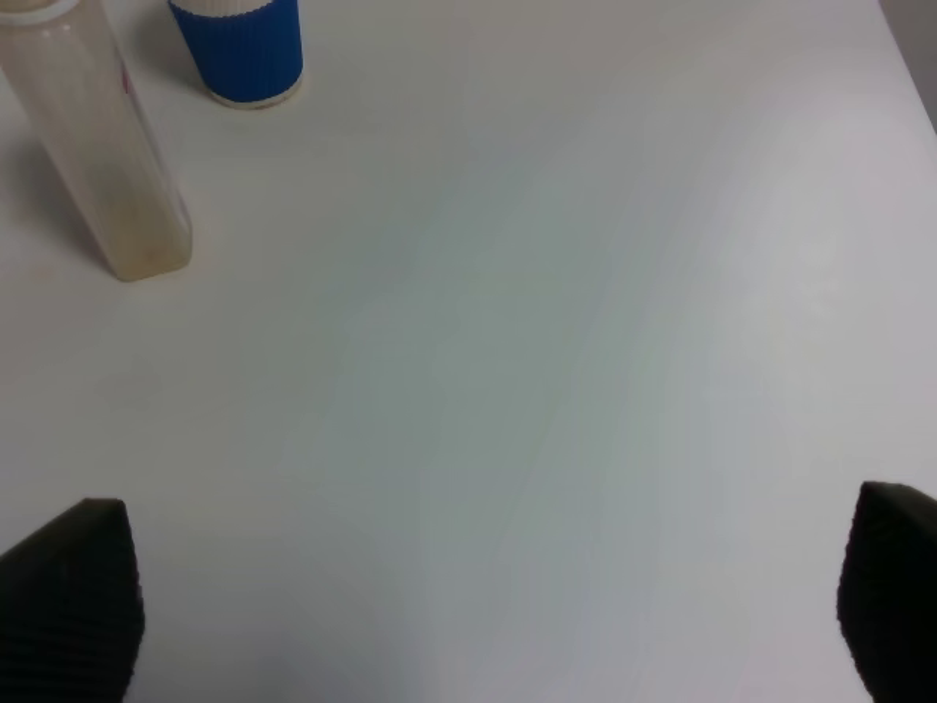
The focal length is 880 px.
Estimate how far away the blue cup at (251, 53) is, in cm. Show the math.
Physical span ≈ 5.9 cm
Edge pixels: (191, 53), (302, 53)
Span in pixels = 302 − 191 = 111 px
Distance = focal length × physical span / span in pixels = 880 × 5.9 / 111 = 46.8 cm
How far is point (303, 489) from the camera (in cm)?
36.5
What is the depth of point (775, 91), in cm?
51.9
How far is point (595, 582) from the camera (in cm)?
34.2
